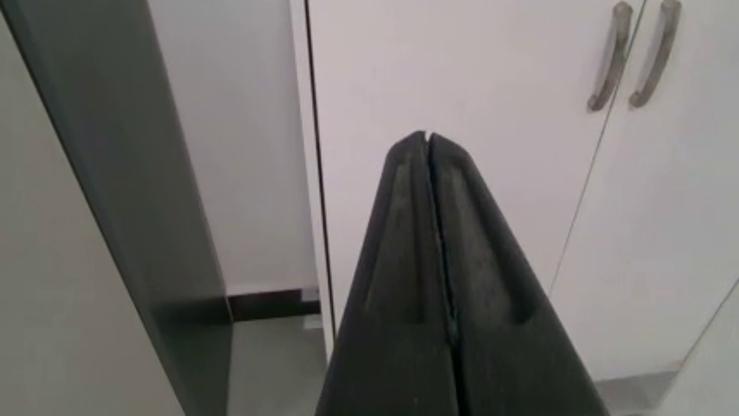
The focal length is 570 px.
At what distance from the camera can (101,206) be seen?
0.459m

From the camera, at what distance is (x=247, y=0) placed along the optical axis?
628 mm

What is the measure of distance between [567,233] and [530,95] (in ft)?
0.605

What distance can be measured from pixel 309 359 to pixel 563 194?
0.600 meters

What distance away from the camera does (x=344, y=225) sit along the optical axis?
504 mm

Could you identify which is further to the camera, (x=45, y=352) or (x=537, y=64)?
(x=45, y=352)

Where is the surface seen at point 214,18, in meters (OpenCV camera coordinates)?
(-0.175, -0.215, 0.639)

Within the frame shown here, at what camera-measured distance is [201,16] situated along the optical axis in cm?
63.5

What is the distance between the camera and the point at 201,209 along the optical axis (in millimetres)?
814

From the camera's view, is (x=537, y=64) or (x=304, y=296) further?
(x=304, y=296)

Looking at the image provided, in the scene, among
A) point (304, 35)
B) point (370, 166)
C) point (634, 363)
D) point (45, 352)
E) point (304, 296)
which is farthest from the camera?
point (304, 296)

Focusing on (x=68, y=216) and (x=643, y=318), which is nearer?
(x=68, y=216)

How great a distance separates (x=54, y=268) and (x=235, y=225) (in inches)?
14.66

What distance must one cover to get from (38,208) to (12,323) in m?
0.173

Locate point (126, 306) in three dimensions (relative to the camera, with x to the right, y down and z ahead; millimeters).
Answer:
(-230, 93, 551)

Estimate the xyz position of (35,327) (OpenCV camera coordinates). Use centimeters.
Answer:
(-32.3, 11.5, 56.5)

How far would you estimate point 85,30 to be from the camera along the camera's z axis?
1.441 feet

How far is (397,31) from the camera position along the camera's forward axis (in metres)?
0.376

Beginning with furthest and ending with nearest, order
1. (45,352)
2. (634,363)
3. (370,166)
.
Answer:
1. (634,363)
2. (45,352)
3. (370,166)

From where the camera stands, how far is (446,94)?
41.8 centimetres

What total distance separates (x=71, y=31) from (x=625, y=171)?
467mm

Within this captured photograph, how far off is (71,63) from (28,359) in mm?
351

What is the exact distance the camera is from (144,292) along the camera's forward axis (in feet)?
1.822
